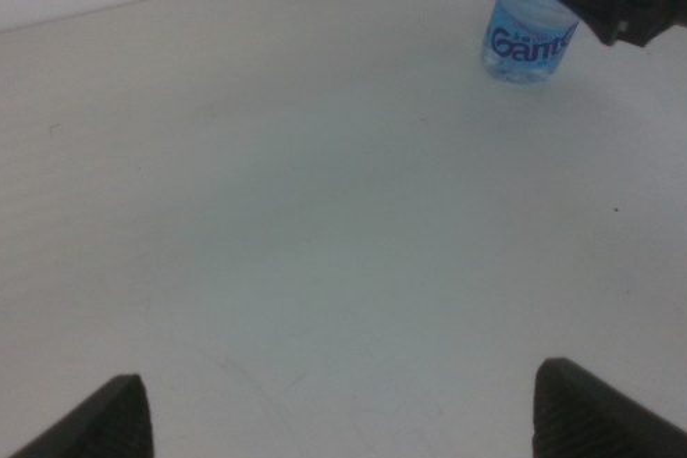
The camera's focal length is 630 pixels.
**Question:** What's the range from the camera to the bottle at (530, 29) (centimetres)?
**Answer:** 47.0 centimeters

**Question:** My fingers vs the bottle at (530, 29): how far apart, left to right (centimetres)?
**Answer:** Right: 14.6 centimeters

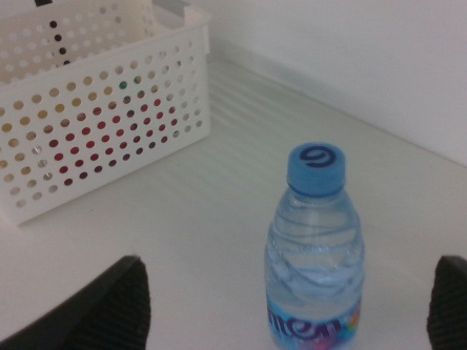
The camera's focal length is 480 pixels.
**Question:** What's the range from the camera to the bottle at (313, 254) (centimetres)?
**Answer:** 27.2 centimeters

**Question:** My fingers vs the blue cap at (316, 165): how far apart, left to right (centimetres)?
**Answer:** Right: 1.9 centimeters

